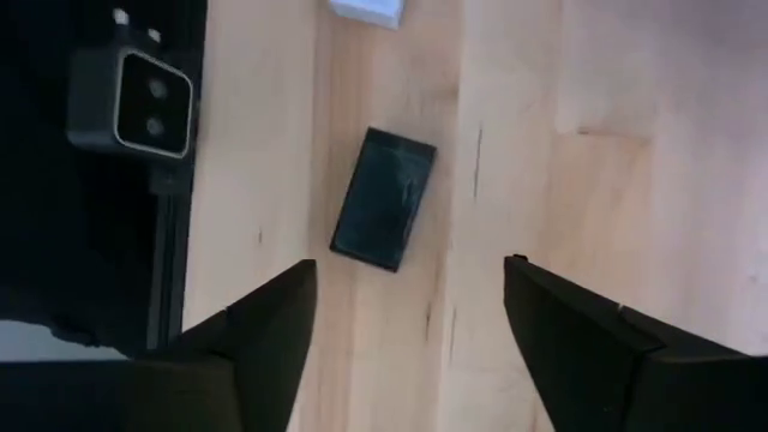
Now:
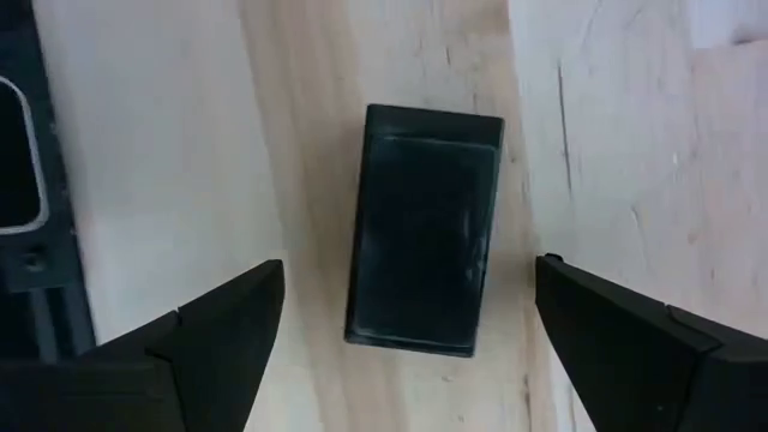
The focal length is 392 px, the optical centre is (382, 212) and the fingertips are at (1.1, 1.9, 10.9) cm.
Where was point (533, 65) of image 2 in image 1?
[467, 124]
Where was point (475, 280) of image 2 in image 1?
[404, 227]
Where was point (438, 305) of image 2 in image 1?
[382, 237]
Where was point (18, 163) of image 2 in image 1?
[179, 117]
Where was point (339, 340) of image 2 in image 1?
[326, 247]
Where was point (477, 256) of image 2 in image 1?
[407, 215]
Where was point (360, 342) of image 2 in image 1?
[337, 251]
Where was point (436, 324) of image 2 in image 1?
[378, 247]
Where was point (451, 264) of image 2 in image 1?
[393, 216]
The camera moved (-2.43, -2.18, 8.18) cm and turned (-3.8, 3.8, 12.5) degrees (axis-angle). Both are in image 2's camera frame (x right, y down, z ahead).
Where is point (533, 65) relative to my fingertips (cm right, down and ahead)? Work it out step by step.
In image 1: (467, 124)
Lens distortion: small
Corrected for the turn = (467, 124) rotated by (3.8, -3.8, -12.5) degrees = (418, 84)
Parallax in x = 418 - 533 = -115 px
Pixels from centre = 418 - 382 = 36 px
Depth = (focal length * move right - pixels from centre * move ahead) / parallax = (392 * (-2.43) - 36 * 8.18) / (-115) = (-952.56 - 294.48) / (-115) = -1247.04 / (-115) = 10.8 cm
Right of the camera = (x - centre x) * depth / focal length = (533 - 382) * 10.8 / 392 = 4.2 cm
Down from the camera = (y - centre y) * depth / focal length = (65 - 212) * 10.8 / 392 = -4.1 cm
From the fingertips = (right, down, depth) - fingertips = (4.2, -4.1, 10.8) - (1.1, 1.9, 10.9) = (3.1, -6.0, -0.1) cm
Is that point where the fingertips would close? no
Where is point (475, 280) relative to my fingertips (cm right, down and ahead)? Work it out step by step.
In image 1: (404, 227)
Lens distortion: small
Corrected for the turn = (404, 227) rotated by (3.8, -3.8, -12.5) degrees = (378, 199)
Parallax in x = 378 - 475 = -97 px
Pixels from centre = 378 - 382 = -4 px
Depth = (focal length * move right - pixels from centre * move ahead) / parallax = (392 * (-2.43) - (-4) * 8.18) / (-97) = (-952.56 - (-32.72)) / (-97) = -919.84 / (-97) = 9.5 cm
Right of the camera = (x - centre x) * depth / focal length = (475 - 382) * 9.5 / 392 = 2.3 cm
Down from the camera = (y - centre y) * depth / focal length = (280 - 212) * 9.5 / 392 = 1.6 cm
From the fingertips = (right, down, depth) - fingertips = (2.3, 1.6, 9.5) - (1.1, 1.9, 10.9) = (1.2, -0.3, -1.4) cm
Is that point where the fingertips would close? yes
